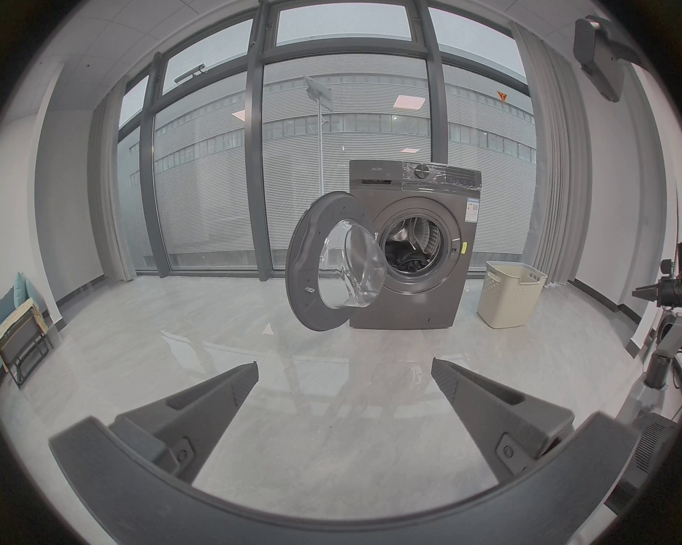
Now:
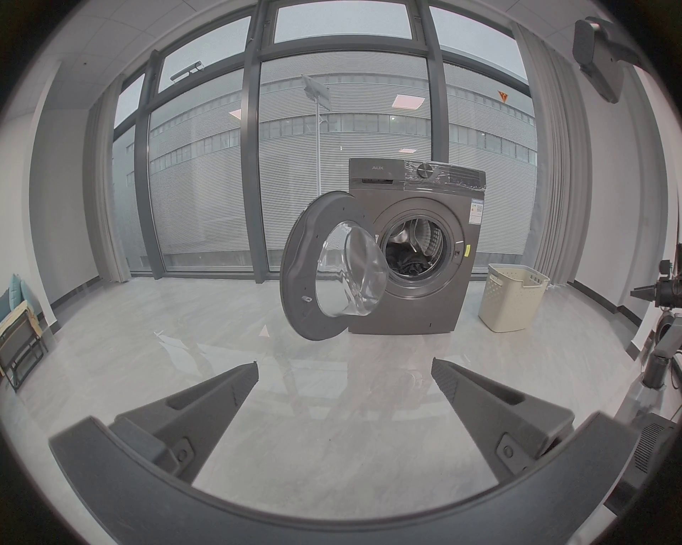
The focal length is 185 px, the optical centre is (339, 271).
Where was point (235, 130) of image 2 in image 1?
[237, 130]
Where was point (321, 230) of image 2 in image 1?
[323, 227]
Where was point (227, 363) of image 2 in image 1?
[232, 356]
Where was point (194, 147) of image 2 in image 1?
[198, 148]
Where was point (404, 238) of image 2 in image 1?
[403, 237]
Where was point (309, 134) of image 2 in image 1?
[311, 134]
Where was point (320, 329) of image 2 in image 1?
[323, 320]
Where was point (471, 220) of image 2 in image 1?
[467, 219]
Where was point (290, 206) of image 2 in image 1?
[293, 205]
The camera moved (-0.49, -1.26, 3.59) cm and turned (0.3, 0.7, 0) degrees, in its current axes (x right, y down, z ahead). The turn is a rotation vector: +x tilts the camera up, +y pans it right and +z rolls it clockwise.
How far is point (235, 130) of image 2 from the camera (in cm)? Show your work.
Same point in image 1: (237, 130)
Lens distortion: too large to triangulate
Depth by eye: about 116.5 cm
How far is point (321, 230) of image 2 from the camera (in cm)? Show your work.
Same point in image 1: (323, 227)
Lens distortion: small
Without the rotation = (323, 227) rotated by (-0.3, -0.7, 0) degrees = (321, 228)
Disparity in y = 228 - 230 = -2 px, too small to triangulate
Depth by eye: about 42.1 cm
